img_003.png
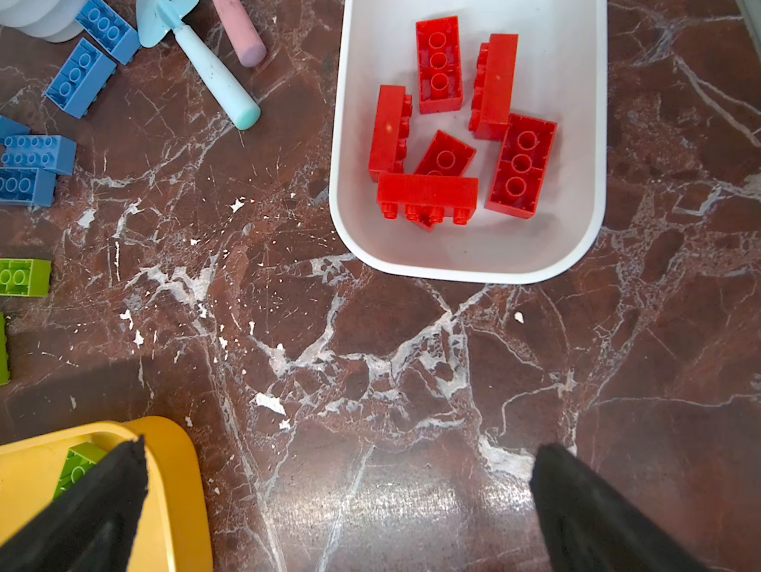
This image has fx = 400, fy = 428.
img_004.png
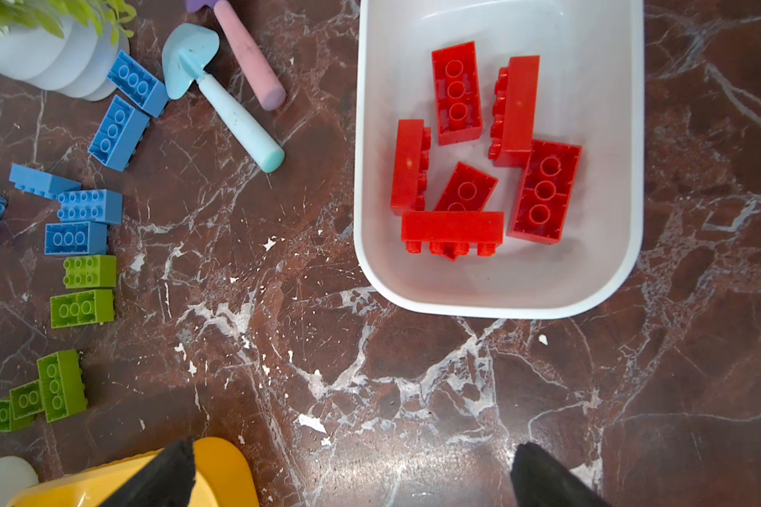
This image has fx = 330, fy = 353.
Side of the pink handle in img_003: left.
